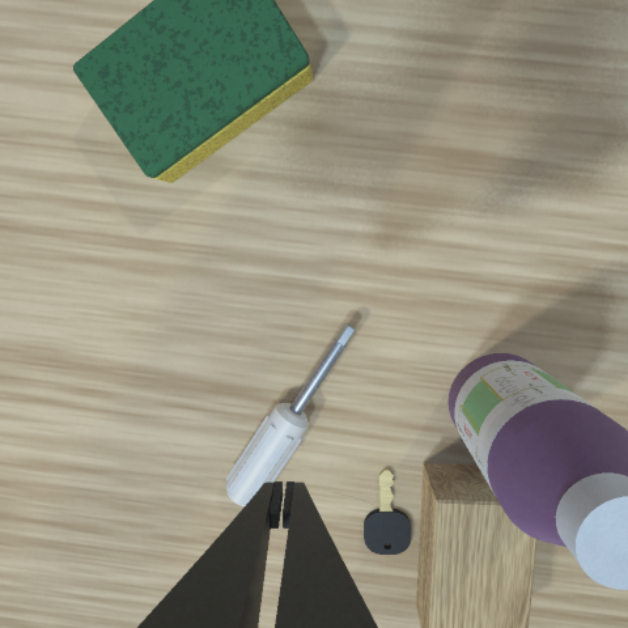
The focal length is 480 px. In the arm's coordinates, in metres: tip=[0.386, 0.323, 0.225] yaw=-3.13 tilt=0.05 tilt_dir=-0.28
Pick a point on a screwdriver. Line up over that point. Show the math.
Screwdriver: at (280, 431)
Going straight down, the gripper lands at: (313, 359)
Gap right in the image ~ -0.016 m
Gap up in the image ~ -0.031 m
Image right, in the arm's axes = (cos(yaw), sin(yaw)) = (cos(-3.13), sin(-3.13)) = (-1.000, -0.012)
Image up, in the arm's axes = (-sin(yaw), cos(yaw)) = (0.012, -1.000)
Move = gap right * image right + gap up * image up = -0.016 * (-1.000, -0.012) + (-0.031) * (0.012, -1.000) = (0.016, 0.031) m
Goal = tip + move = (0.386, 0.323) + (0.016, 0.031) = (0.402, 0.354) m
Length of the move = sqrt(0.016**2 + 0.031**2) = 0.035 m
Lined up before moving (within 0.02 m)? 0.035 >= 0.02, so no
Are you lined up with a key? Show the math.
Key: at (386, 522)
Going straight down, the gripper lands at: (313, 359)
Gap right in the image ~ 0.040 m
Gap up in the image ~ -0.091 m
Image right, in the arm's axes = (cos(yaw), sin(yaw)) = (cos(-3.13), sin(-3.13)) = (-1.000, -0.012)
Image up, in the arm's axes = (-sin(yaw), cos(yaw)) = (0.012, -1.000)
Move = gap right * image right + gap up * image up = 0.040 * (-1.000, -0.012) + (-0.091) * (0.012, -1.000) = (-0.041, 0.091) m
Goal = tip + move = (0.386, 0.323) + (-0.041, 0.091) = (0.345, 0.414) m
Length of the move = sqrt((-0.041)**2 + 0.091**2) = 0.100 m
Lined up (within 0.02 m)? 0.100 >= 0.02, so no
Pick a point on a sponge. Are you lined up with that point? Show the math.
Sponge: at (192, 77)
Going straight down, the gripper lands at: (313, 359)
Gap right in the image ~ -0.049 m
Gap up in the image ~ 0.134 m
Image right, in the arm's axes = (cos(yaw), sin(yaw)) = (cos(-3.13), sin(-3.13)) = (-1.000, -0.012)
Image up, in the arm's axes = (-sin(yaw), cos(yaw)) = (0.012, -1.000)
Move = gap right * image right + gap up * image up = -0.049 * (-1.000, -0.012) + 0.134 * (0.012, -1.000) = (0.051, -0.133) m
Goal = tip + move = (0.386, 0.323) + (0.051, -0.133) = (0.437, 0.190) m
Length of the move = sqrt(0.051**2 + (-0.133)**2) = 0.142 m
Lined up (within 0.02 m)? 0.142 >= 0.02, so no
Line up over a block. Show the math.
Block: at (470, 554)
Going straight down, the gripper lands at: (313, 359)
Gap right in the image ~ 0.076 m
Gap up in the image ~ -0.084 m
Image right, in the arm's axes = (cos(yaw), sin(yaw)) = (cos(-3.13), sin(-3.13)) = (-1.000, -0.012)
Image up, in the arm's axes = (-sin(yaw), cos(yaw)) = (0.012, -1.000)
Move = gap right * image right + gap up * image up = 0.076 * (-1.000, -0.012) + (-0.084) * (0.012, -1.000) = (-0.077, 0.083) m
Goal = tip + move = (0.386, 0.323) + (-0.077, 0.083) = (0.309, 0.406) m
Length of the move = sqrt((-0.077)**2 + 0.083**2) = 0.113 m
Lined up before moving (within 0.02 m)? 0.113 >= 0.02, so no
